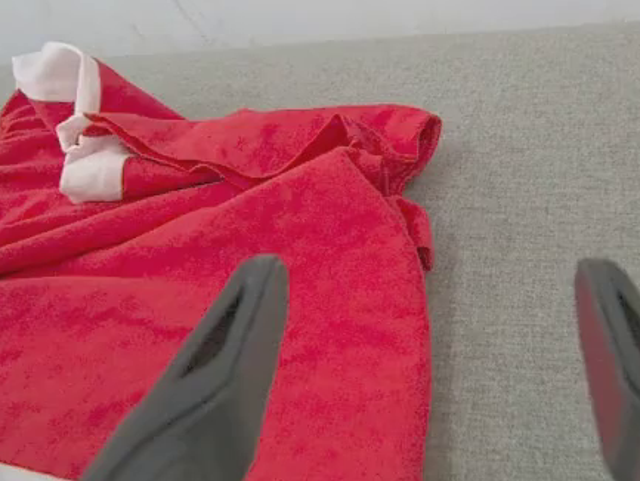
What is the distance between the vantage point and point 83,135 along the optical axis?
0.345 meters

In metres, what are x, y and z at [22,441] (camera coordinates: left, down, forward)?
(0.098, 0.067, 0.266)

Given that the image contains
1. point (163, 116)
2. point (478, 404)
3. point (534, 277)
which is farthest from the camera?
point (163, 116)

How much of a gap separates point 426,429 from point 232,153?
14.5 centimetres

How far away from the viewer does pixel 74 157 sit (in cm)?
34.0

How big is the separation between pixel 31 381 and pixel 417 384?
0.141 m

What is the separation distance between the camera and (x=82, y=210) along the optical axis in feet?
1.089

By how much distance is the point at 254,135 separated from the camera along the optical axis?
0.316m

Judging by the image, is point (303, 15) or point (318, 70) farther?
point (303, 15)

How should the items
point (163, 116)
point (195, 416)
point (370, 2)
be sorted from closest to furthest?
point (195, 416), point (163, 116), point (370, 2)

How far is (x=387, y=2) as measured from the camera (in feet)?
1.977

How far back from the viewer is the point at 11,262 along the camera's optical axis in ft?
1.043

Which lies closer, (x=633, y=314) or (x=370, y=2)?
(x=633, y=314)

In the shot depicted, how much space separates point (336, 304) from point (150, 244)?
0.085 m

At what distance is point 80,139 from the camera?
0.345 meters

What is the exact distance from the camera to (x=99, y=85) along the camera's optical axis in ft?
1.171

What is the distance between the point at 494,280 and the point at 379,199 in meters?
0.053

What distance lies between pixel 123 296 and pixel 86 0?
0.499 m

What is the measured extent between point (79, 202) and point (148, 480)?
0.912 ft

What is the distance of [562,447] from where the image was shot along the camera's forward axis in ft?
0.707

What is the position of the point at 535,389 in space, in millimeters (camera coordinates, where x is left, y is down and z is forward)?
(-69, 48, 230)

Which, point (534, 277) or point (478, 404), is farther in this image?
point (534, 277)

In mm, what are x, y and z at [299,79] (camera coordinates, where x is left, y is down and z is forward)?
(12, -95, 436)
